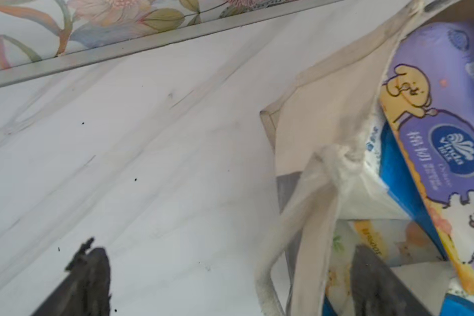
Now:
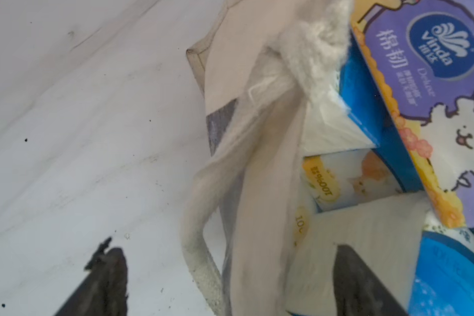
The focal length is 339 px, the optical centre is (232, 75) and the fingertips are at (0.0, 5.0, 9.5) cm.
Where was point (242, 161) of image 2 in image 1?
[300, 222]
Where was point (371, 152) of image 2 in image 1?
[413, 222]
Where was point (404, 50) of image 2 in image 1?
[428, 148]
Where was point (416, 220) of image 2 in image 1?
[442, 284]
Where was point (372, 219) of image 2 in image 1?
[411, 279]
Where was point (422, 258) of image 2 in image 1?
[443, 315]
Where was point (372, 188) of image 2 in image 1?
[415, 252]
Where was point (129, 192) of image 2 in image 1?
[211, 230]
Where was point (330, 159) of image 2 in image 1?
[378, 223]
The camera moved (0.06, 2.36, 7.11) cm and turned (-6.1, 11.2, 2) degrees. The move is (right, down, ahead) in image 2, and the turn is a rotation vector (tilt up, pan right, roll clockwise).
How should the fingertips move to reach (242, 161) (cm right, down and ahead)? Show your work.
Same point in image 1: (300, 222)
Lens distortion: small, but non-square pixels can throw off triangulation
Depth ≈ 9.7 cm
Right of the camera ≈ 0.3 cm
Down from the camera ≈ 2.3 cm
From the fingertips = (right, down, depth) - fingertips = (0.3, 2.3, 9.7) - (0.0, 5.0, 9.5) = (0.3, -2.7, 0.2) cm
Would the fingertips close on that exact spot? no
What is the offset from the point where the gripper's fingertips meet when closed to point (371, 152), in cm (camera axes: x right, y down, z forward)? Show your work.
Same point in image 1: (413, 222)
Lens distortion: small
Corrected for the turn = (413, 222) rotated by (6.1, -11.2, -2) degrees = (334, 167)
Parallax in x = 334 - 371 = -37 px
Pixels from centre = 334 - 232 = 102 px
Depth = (focal length × move right - pixels from centre × move ahead) / parallax = (339 × 0.06 - 102 × 7.11) / (-37) = (20.34 - 725.22) / (-37) = -704.88 / (-37) = 19.1 cm
Right of the camera ≈ 7.9 cm
Down from the camera ≈ 4.1 cm
From the fingertips = (right, down, depth) - fingertips = (7.9, 4.1, 19.1) - (0.0, 5.0, 9.5) = (7.9, -0.9, 9.6) cm
Would the fingertips close on that exact spot? no
